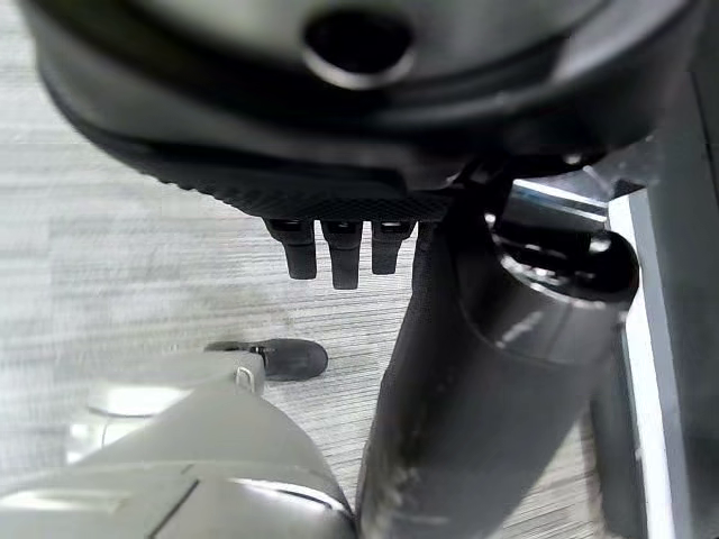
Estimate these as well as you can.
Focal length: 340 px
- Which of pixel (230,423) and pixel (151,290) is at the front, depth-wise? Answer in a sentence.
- Comparing how far pixel (230,423) and pixel (151,290) are from the camera, the nearer is pixel (230,423).
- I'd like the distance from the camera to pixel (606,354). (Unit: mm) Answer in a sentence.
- The distance between the lens and pixel (606,354) is 64mm.
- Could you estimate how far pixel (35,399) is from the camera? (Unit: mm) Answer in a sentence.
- Pixel (35,399) lies at roughly 467mm from the camera.
